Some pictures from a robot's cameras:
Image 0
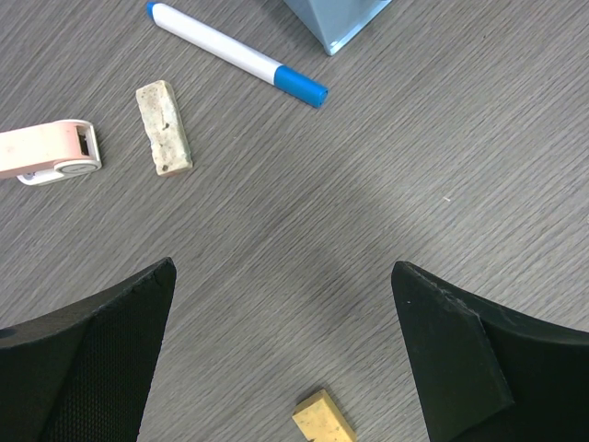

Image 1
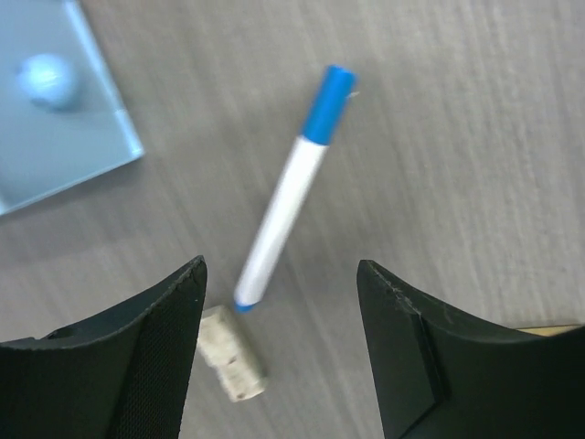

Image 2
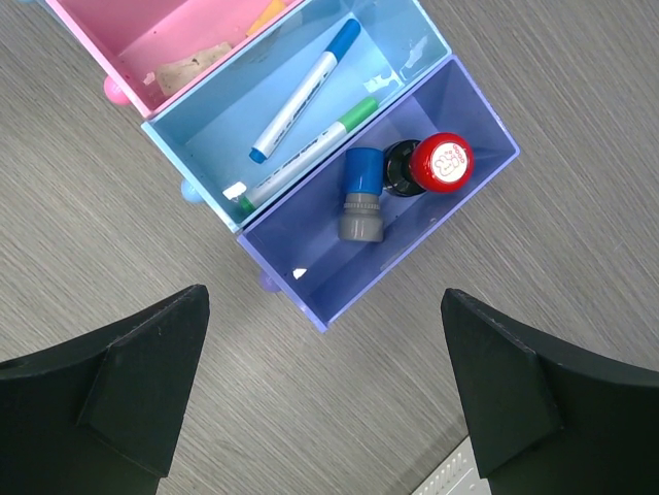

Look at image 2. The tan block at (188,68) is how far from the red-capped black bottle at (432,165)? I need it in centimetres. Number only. 17.2
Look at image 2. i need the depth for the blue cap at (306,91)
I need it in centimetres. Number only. 28.0
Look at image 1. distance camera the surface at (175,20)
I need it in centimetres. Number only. 15.1
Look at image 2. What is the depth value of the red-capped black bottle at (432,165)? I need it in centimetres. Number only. 23.3
